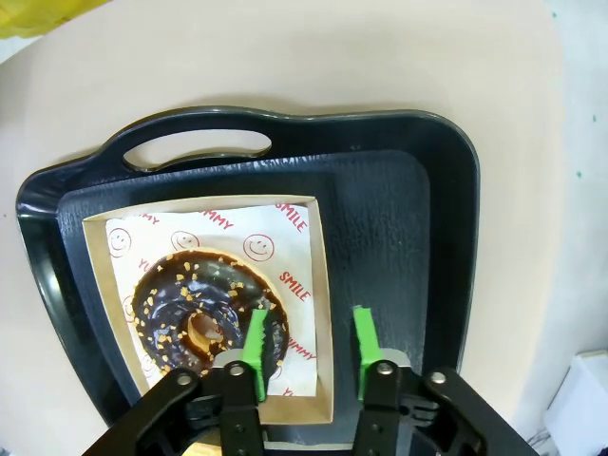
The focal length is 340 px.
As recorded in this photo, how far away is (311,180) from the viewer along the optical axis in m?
0.186

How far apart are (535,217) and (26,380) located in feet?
1.706

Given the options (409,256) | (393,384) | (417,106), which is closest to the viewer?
(393,384)

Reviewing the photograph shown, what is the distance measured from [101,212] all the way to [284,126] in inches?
5.38

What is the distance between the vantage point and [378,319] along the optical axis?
21.1cm

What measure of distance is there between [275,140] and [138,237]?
9.8 centimetres

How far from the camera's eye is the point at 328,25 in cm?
16.1

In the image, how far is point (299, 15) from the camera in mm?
160

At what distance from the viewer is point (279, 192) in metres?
0.189

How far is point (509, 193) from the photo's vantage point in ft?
0.599

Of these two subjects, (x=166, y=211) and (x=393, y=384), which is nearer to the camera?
(x=393, y=384)

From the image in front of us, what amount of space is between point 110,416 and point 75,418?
114mm

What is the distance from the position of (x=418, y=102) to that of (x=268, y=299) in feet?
0.433

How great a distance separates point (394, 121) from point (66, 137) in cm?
20.9

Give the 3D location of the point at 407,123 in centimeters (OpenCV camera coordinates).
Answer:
(4.9, -5.4, 15.5)

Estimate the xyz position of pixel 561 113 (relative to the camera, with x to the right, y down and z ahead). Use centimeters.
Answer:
(16.0, -7.6, 16.3)

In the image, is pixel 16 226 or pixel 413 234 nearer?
pixel 413 234

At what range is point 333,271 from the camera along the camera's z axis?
0.202 m

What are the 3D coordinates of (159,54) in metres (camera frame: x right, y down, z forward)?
(-0.085, -0.106, 0.170)

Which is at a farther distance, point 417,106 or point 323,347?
point 323,347

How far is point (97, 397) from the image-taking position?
23.5 cm

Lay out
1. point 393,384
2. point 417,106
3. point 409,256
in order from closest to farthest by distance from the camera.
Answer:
point 393,384 < point 417,106 < point 409,256

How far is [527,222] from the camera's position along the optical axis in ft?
0.615
